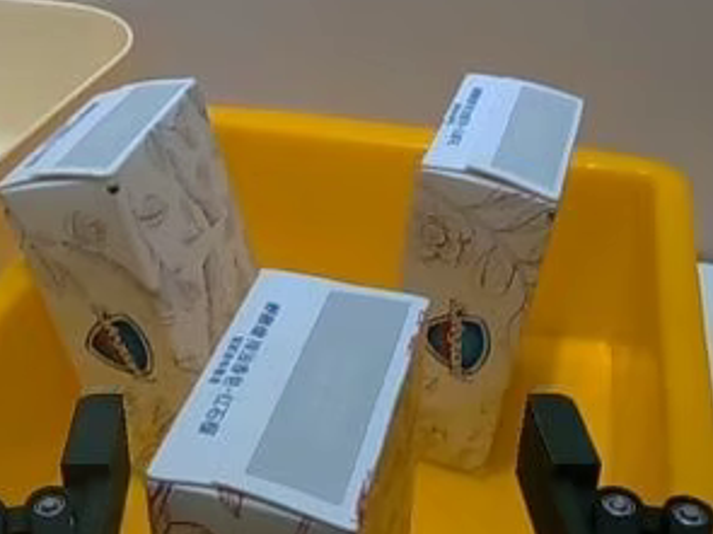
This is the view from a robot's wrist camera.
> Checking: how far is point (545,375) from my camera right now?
32.2 cm
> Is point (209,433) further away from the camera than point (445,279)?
No
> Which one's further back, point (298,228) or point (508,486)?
Point (298,228)
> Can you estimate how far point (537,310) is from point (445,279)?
9.1 cm
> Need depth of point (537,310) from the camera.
33.2 cm
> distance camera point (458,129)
25.0 cm
